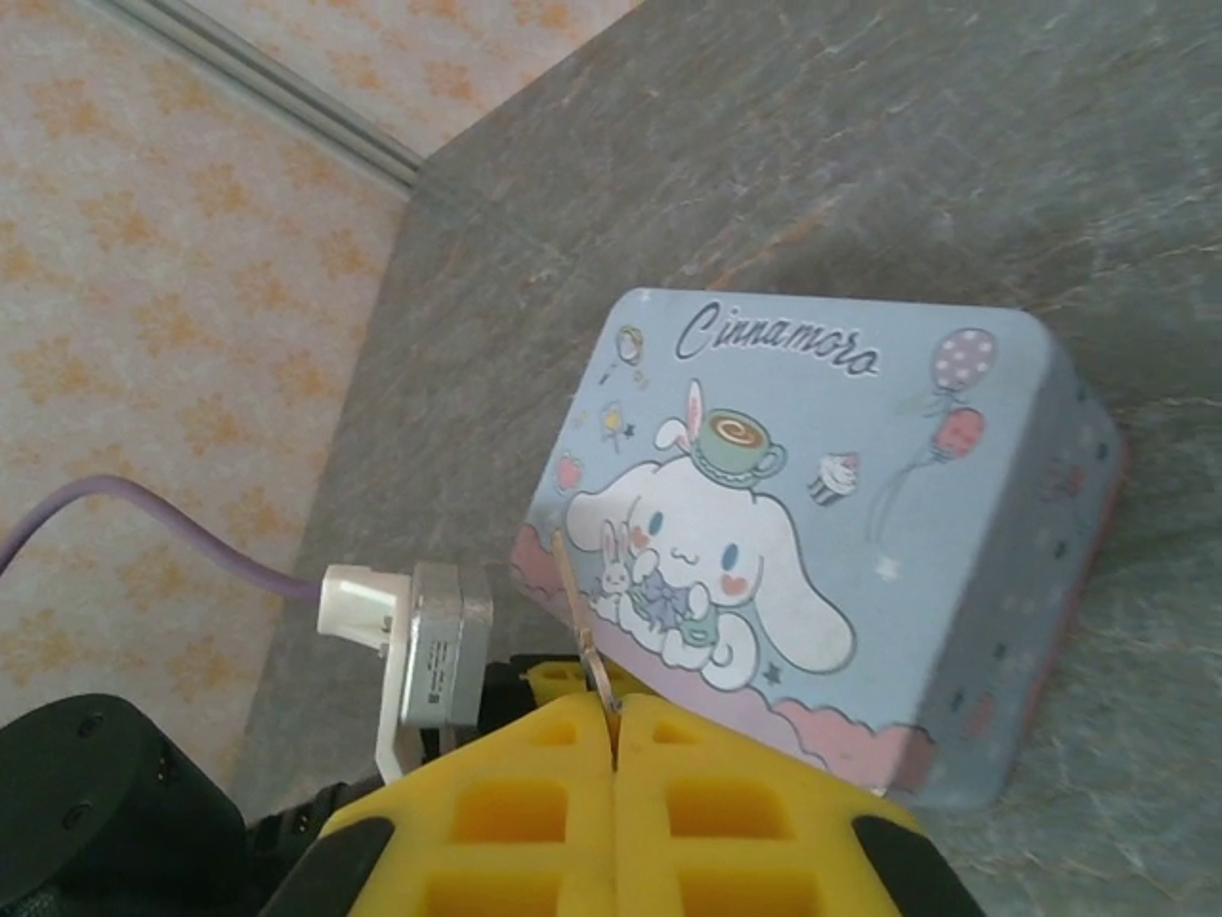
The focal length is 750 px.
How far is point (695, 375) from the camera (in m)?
0.255
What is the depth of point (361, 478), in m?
0.624
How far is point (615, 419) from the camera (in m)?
0.280
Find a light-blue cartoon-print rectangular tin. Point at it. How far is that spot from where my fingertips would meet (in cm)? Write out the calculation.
Where the fingertips would meet: at (621, 733), depth ≈ 9.3 cm
Light-blue cartoon-print rectangular tin: at (829, 507), depth ≈ 20.0 cm
Ahead = object depth − fingertip depth = 20.0 − 9.3 = 10.7 cm
Right of the fingertips ≈ 5.6 cm
Down from the fingertips ≈ -2.0 cm
Distance = √(ahead² + right² + down²) = √(10.7² + 5.6² + (-2.0)²) = 12.2 cm
